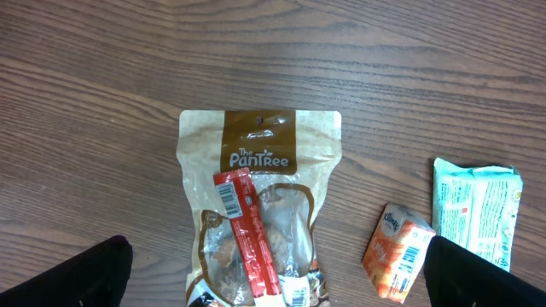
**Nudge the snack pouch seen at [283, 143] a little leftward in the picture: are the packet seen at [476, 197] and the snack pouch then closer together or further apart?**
Further apart

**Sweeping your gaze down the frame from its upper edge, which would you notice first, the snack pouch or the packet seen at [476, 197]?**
The snack pouch

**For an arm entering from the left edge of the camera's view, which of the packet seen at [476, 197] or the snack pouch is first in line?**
The snack pouch

